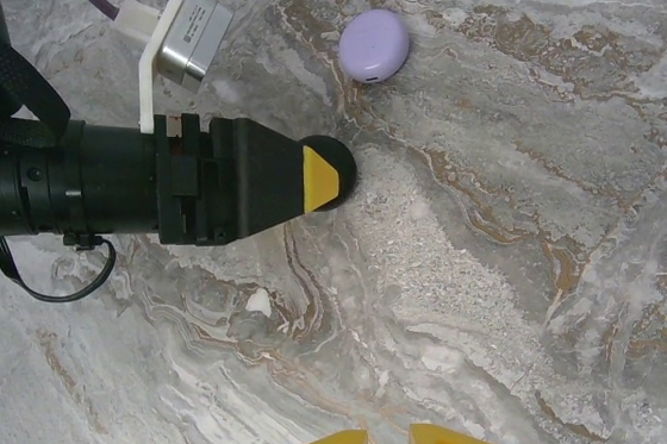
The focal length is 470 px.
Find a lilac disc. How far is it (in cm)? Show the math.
Position in the image: (374, 44)
Opposite edges: (374, 10), (374, 82)
Size in pixels = 82 - 10 = 72 px
Actual size ≈ 5.0 cm
Distance from the camera = focal length * actual size / size in pixels = 470 * 5.0 / 72 = 32.6 cm
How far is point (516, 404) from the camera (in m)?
0.251
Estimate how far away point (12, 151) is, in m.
0.205
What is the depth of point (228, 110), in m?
0.368
